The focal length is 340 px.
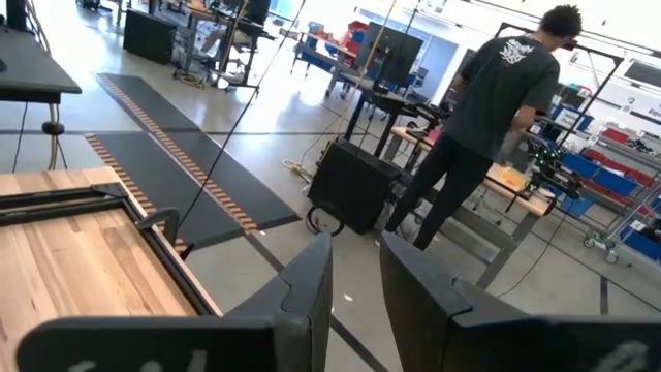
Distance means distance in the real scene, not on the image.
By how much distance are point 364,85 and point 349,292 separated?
1.938 meters

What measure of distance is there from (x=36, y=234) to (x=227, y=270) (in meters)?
1.313

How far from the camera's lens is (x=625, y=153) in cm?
459.4

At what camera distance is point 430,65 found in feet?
18.338

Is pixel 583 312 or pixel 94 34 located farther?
pixel 94 34

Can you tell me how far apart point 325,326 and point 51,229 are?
0.788 metres

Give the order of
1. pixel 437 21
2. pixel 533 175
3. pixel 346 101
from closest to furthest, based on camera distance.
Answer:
pixel 533 175 < pixel 437 21 < pixel 346 101

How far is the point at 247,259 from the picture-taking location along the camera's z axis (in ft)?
6.625

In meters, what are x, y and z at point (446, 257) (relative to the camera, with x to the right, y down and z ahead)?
(1.039, 0.610, 2.934)

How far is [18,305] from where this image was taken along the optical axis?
1.693ft

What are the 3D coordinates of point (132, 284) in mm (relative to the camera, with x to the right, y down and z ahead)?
(-361, 179, 618)

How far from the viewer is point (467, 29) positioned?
5305 mm

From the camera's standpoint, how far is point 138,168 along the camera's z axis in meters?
2.425

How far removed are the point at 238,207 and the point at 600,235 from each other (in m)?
5.225

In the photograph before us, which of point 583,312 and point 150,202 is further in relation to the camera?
point 583,312

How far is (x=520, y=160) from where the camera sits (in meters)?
3.485

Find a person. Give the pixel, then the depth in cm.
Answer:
(485, 124), 197.2 cm

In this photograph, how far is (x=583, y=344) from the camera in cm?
3.6
